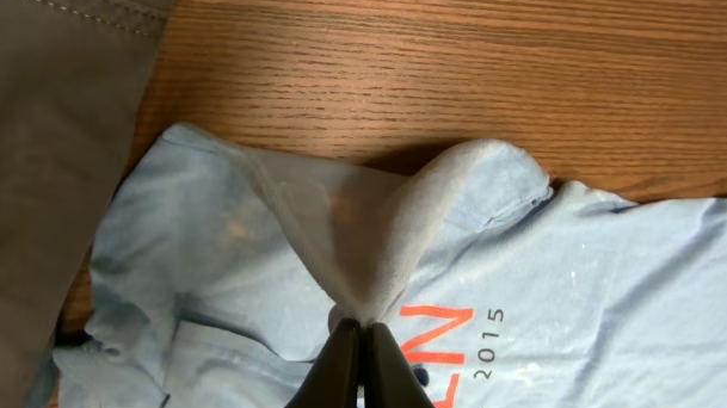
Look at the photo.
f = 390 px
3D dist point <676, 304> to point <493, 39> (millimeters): 272
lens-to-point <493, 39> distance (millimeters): 227
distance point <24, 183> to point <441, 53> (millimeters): 200
